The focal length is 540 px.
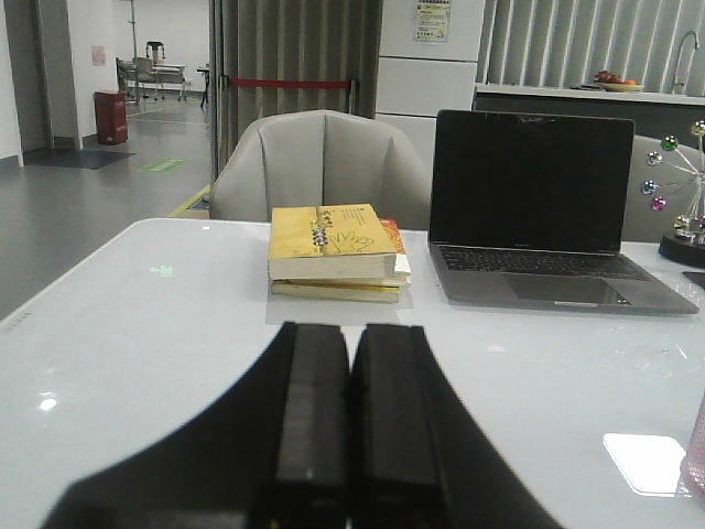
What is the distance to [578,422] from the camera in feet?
1.45

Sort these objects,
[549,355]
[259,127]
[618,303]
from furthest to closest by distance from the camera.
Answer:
[259,127], [618,303], [549,355]

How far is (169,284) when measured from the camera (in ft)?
2.18

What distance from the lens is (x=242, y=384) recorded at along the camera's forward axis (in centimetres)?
9.3

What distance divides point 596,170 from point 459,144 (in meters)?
0.21

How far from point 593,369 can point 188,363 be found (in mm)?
381

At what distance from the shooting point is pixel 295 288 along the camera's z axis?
25.21 inches

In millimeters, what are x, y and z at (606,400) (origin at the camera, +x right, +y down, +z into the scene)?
(220, 140, 473)

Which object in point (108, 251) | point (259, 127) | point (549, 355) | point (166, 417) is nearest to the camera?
point (166, 417)

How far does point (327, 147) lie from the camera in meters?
1.22

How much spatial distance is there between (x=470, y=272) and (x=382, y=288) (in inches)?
5.98

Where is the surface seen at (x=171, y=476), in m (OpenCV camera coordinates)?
(-0.022, 0.029, 0.066)

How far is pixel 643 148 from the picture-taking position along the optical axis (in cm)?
93.4

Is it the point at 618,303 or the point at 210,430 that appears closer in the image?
the point at 210,430

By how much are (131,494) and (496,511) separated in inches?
1.69

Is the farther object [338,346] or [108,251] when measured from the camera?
[108,251]

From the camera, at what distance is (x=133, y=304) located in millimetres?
606

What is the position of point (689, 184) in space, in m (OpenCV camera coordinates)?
(0.540, -0.089, 0.876)

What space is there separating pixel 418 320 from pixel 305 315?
0.12 m

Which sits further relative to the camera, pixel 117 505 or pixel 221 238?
pixel 221 238

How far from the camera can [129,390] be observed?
45.1 cm

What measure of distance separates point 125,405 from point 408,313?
311 mm

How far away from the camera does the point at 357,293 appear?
0.64 m
